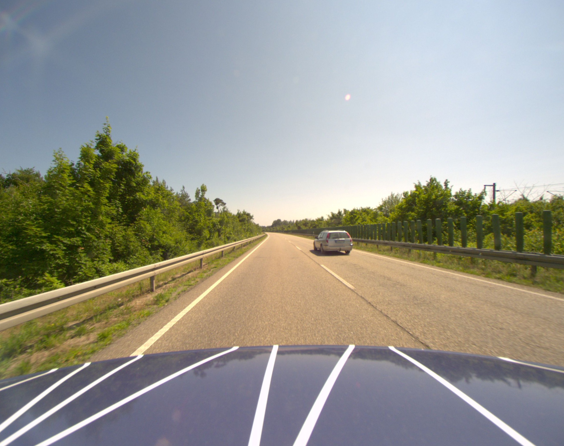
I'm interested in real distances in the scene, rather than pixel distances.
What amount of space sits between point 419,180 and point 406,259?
23515 millimetres

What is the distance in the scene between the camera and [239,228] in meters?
40.4

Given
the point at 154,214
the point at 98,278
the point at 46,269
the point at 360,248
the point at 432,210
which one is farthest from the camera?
the point at 432,210

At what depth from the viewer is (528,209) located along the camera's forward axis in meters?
18.0

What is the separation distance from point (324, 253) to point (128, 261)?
10215 millimetres

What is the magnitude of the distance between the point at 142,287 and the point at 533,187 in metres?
30.2

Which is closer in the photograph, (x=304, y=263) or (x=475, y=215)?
(x=304, y=263)

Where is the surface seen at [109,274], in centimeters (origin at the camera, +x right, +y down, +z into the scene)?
(-687, 204, 866)

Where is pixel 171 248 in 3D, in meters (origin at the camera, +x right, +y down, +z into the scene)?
(-7.06, 1.66, 14.07)

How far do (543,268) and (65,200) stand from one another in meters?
14.7

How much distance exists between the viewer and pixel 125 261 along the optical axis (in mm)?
9978

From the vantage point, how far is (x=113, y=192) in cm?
1169

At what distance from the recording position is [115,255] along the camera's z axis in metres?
9.99

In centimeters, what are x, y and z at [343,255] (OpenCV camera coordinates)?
(284, 152, 1057)

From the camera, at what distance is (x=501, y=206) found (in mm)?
16925

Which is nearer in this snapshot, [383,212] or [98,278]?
[98,278]

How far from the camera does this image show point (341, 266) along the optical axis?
398 inches

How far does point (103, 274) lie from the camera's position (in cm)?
811

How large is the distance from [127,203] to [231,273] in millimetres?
8274

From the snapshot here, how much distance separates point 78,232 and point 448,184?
2304 centimetres

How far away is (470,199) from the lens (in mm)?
17827

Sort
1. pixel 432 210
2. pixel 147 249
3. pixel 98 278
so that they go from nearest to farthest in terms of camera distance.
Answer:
pixel 98 278 < pixel 147 249 < pixel 432 210

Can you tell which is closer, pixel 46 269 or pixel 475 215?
pixel 46 269
